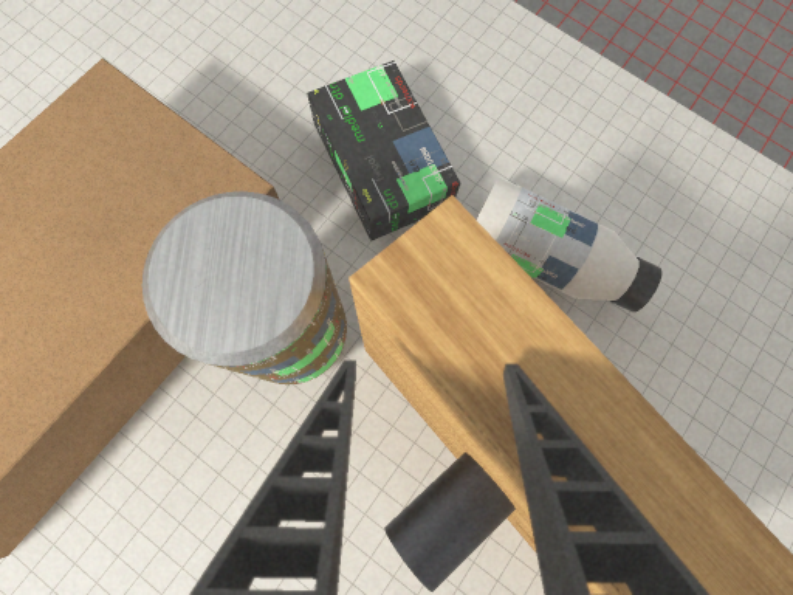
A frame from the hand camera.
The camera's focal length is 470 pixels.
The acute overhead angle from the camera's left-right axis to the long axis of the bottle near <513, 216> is 27°.
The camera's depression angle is 76°.
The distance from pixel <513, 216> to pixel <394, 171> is 74 mm.
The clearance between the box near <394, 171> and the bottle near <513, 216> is 18 mm.
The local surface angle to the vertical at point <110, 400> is 0°.
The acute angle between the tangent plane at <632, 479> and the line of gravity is 90°.
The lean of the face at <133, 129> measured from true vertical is 90°.
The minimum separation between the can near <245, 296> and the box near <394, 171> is 41 mm.
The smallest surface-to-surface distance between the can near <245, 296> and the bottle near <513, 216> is 81 mm.
